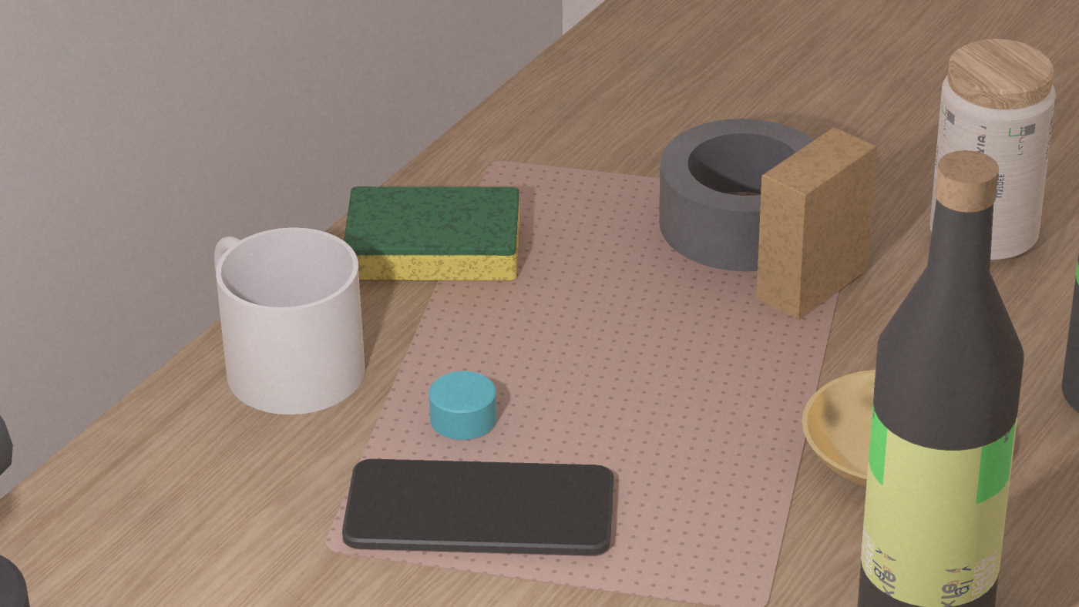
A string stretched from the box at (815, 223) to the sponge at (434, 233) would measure 0.8 ft.
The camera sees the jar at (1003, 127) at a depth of 5.6 ft.
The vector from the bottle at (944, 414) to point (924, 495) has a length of 0.2 ft.
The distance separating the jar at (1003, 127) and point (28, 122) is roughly 2.2 ft.
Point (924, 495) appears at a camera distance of 4.6 ft.
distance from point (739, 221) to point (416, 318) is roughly 0.7 ft
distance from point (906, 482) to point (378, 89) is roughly 3.1 ft
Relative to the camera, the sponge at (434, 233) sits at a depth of 5.8 ft.
